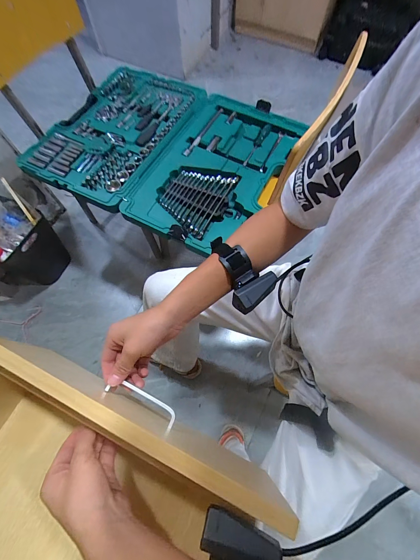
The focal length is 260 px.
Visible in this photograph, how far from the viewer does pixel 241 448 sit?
72.4 centimetres

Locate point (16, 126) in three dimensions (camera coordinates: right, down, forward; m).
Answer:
(-0.971, -0.766, 1.295)

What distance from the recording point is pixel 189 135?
0.795 meters

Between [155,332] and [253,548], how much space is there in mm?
225

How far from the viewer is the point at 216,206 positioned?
706mm

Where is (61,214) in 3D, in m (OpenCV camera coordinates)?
(-0.683, -0.299, 1.191)

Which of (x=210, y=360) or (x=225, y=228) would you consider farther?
(x=210, y=360)

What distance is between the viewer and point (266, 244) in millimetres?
371

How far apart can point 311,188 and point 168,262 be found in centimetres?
90.2

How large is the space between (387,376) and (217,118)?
85.3cm

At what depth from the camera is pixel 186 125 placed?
0.808m

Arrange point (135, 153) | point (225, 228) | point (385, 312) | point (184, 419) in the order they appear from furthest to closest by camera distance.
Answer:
point (184, 419), point (135, 153), point (225, 228), point (385, 312)

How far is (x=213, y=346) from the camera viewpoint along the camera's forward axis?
992 millimetres

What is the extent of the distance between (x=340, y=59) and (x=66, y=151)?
5.579 ft

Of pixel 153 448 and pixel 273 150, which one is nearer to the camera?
pixel 153 448

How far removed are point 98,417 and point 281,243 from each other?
12.45 inches

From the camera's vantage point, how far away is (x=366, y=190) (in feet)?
0.738

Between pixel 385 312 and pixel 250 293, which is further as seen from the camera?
pixel 250 293

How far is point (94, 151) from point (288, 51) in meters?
1.415

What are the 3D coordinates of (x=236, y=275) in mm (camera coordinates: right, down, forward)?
(37, -6, 363)

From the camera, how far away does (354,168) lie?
25.2 cm

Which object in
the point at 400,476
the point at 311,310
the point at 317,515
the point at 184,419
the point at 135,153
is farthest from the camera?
the point at 184,419

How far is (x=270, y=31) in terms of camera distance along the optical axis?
1.530m
